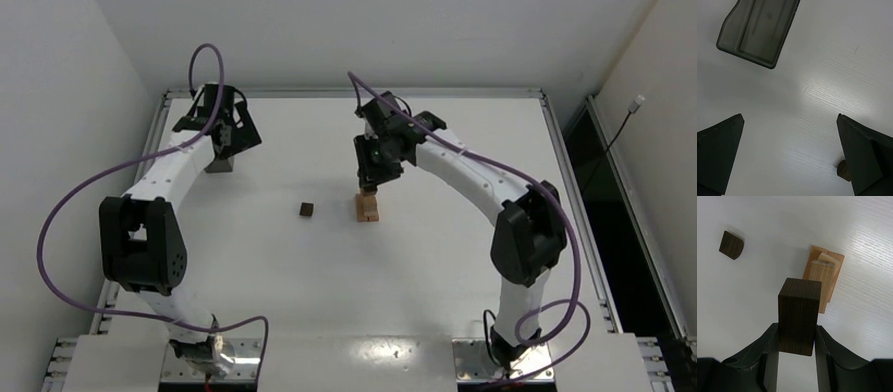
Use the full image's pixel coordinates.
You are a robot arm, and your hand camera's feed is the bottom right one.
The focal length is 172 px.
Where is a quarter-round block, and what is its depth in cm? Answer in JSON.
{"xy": [731, 244], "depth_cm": 26.4}
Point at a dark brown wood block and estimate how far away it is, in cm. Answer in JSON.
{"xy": [797, 314], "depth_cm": 12.6}
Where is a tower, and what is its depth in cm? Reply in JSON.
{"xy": [825, 279], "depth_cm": 20.7}
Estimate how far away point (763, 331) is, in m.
0.333
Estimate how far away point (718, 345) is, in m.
0.369
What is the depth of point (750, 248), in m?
0.276
